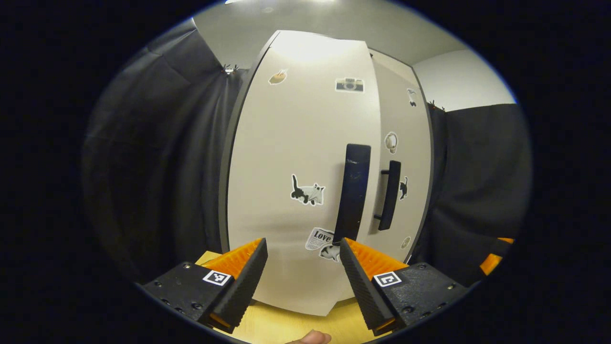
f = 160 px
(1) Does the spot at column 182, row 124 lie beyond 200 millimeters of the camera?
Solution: yes
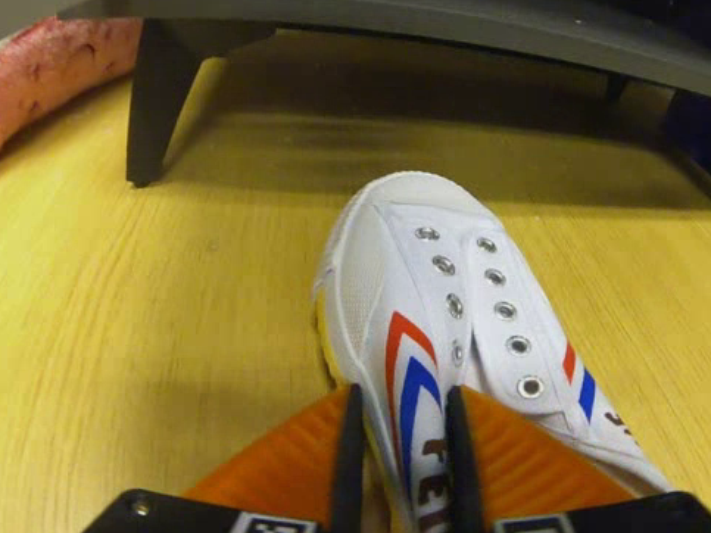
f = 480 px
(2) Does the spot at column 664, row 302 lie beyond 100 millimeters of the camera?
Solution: yes
